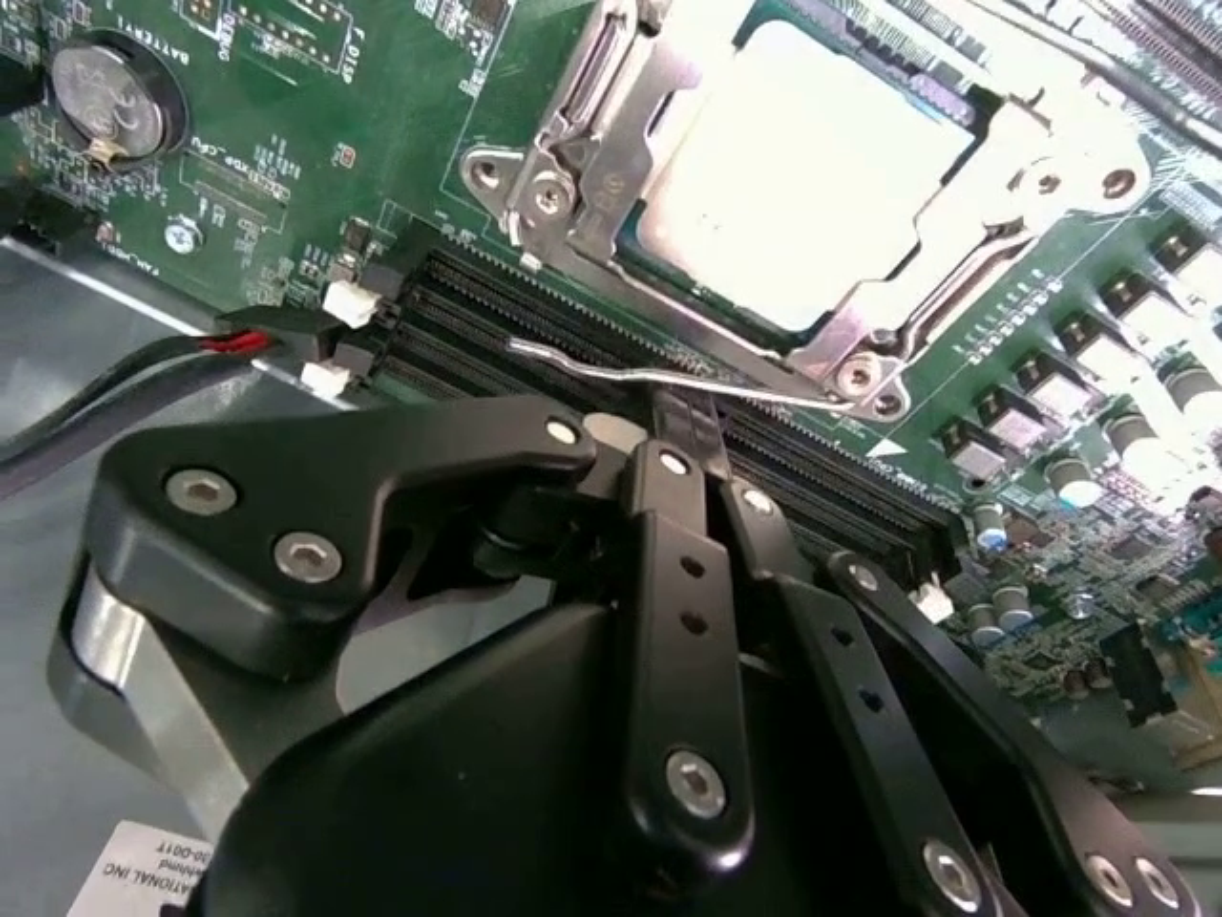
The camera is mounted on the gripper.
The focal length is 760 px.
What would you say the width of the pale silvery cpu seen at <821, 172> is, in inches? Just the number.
1.7

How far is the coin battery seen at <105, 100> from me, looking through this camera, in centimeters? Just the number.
13.6

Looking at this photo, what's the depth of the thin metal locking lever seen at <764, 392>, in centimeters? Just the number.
15.9

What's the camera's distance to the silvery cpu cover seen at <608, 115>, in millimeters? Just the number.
124

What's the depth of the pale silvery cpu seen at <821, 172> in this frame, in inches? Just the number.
4.9

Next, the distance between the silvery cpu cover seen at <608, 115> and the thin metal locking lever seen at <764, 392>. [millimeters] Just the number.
64

